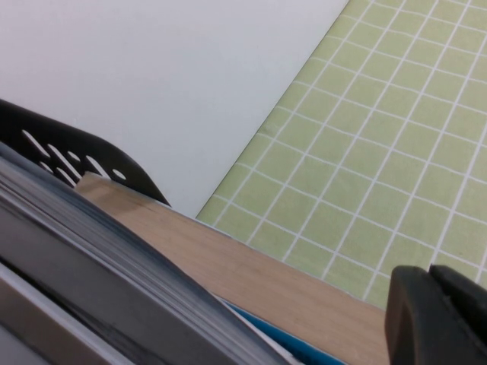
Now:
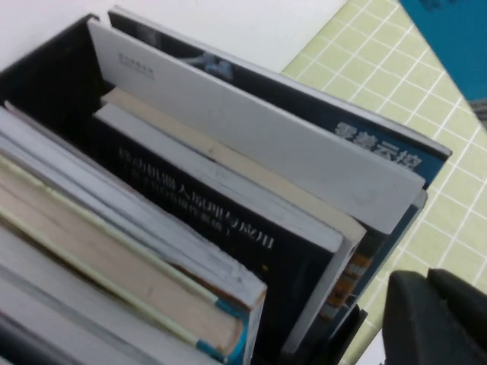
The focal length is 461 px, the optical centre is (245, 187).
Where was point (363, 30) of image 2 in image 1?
[365, 37]
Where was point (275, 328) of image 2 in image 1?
out of view
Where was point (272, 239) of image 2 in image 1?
out of view
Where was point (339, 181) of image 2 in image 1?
hidden
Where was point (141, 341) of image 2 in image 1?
out of view
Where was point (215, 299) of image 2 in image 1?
out of view
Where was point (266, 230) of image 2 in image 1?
out of view
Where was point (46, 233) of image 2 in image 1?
out of view
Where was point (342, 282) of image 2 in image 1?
out of view
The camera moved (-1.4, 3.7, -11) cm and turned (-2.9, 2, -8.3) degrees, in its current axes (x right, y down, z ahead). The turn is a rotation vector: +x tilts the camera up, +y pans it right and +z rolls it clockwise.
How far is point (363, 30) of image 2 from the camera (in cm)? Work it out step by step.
Same point in image 1: (365, 37)
Lens distortion: small
Without the rotation = (365, 37) rotated by (2.9, -2, 8.3) degrees = (372, 30)
Shift in x = 372 - 363 = 9 px, too small to triangulate
Depth ≈ 78.7 cm
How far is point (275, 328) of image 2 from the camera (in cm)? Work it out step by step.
Same point in image 1: out of view, so can't triangulate
Depth ≈ 36.4 cm
